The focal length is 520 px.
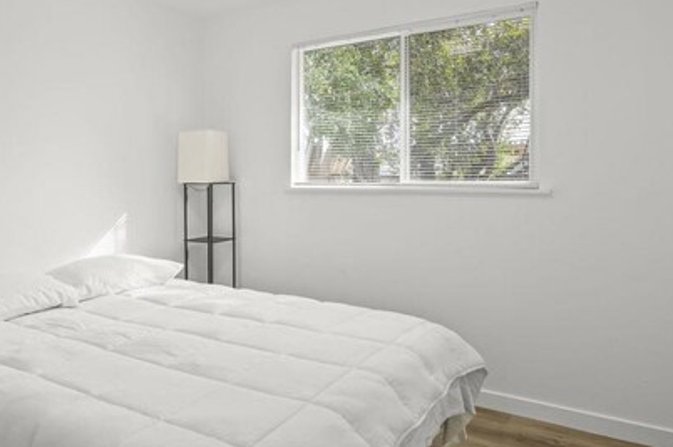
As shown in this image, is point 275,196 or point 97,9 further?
point 275,196

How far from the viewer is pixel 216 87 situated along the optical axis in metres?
3.97

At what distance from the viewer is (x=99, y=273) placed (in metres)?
2.82

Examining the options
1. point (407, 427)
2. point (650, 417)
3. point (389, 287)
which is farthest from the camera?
point (389, 287)

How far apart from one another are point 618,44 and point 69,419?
2869 millimetres

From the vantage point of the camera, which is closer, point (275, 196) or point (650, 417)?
point (650, 417)

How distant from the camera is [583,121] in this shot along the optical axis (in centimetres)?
281

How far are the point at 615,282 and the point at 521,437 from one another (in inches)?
35.8

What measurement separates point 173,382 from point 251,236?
7.28 feet

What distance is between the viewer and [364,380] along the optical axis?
1756mm

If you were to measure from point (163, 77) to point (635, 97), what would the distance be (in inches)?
116

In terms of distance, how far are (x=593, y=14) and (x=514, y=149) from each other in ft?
2.56

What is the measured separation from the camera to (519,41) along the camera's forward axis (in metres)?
2.97

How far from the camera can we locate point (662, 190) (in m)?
2.67

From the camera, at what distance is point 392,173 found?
3.41m

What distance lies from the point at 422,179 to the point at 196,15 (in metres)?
2.20

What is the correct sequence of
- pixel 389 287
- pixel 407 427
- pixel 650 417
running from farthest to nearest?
1. pixel 389 287
2. pixel 650 417
3. pixel 407 427

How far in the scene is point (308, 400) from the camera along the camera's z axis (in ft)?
5.22

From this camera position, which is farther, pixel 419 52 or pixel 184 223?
pixel 184 223

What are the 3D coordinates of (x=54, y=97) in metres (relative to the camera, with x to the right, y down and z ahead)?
(-1.69, -0.75, 2.95)

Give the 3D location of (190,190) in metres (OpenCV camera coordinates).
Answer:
(-1.15, -0.26, 3.98)

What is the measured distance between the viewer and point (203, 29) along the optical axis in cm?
400

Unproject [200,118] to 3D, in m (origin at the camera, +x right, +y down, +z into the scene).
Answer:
(-1.10, -0.85, 4.05)
